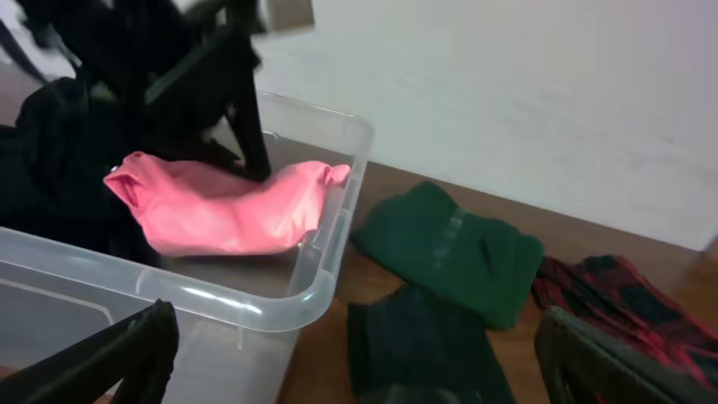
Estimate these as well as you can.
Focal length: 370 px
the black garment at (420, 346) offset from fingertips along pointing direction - 12.0 centimetres
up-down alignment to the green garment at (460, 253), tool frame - down by 12.3 centimetres
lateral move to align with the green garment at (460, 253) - right by 10.1 centimetres
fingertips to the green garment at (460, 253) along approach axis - 23.2 centimetres
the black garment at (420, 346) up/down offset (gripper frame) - down by 13.0 centimetres
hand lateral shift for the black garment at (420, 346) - right by 4.5 centimetres
